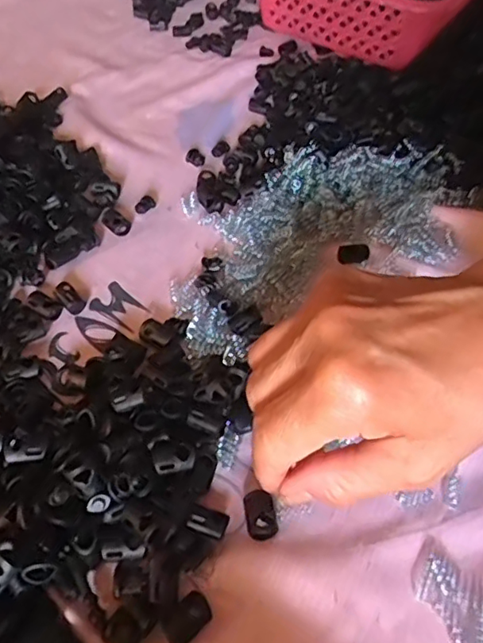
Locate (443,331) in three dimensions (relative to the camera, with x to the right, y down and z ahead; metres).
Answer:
(0.075, 0.003, 0.207)

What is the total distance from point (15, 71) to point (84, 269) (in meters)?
0.255

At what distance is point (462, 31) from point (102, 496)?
48.2cm

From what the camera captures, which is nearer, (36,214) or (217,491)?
(217,491)

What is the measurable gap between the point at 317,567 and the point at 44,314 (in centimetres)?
19.8

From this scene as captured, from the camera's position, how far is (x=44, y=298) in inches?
12.83

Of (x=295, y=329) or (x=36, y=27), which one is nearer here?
(x=295, y=329)

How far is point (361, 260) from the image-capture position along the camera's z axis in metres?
0.370

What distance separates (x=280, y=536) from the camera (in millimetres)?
264

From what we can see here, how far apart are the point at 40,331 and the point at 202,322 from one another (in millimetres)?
93

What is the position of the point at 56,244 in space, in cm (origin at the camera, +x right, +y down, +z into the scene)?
(-11.9, -5.0, 35.1)

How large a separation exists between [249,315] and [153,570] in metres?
0.141

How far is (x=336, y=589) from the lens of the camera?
0.252m

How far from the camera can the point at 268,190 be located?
1.265 ft

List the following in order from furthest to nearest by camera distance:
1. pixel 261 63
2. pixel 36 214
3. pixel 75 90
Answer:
pixel 261 63
pixel 75 90
pixel 36 214

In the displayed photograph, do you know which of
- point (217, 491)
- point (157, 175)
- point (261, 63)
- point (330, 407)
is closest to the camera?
point (330, 407)

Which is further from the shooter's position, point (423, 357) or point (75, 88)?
point (75, 88)

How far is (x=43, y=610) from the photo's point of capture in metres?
0.234

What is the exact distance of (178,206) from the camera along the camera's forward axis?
393mm

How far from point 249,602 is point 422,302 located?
0.483 ft

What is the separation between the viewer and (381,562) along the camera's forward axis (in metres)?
0.260

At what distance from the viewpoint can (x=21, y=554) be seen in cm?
22.5

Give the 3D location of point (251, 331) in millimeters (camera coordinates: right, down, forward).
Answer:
(6, 5, 317)
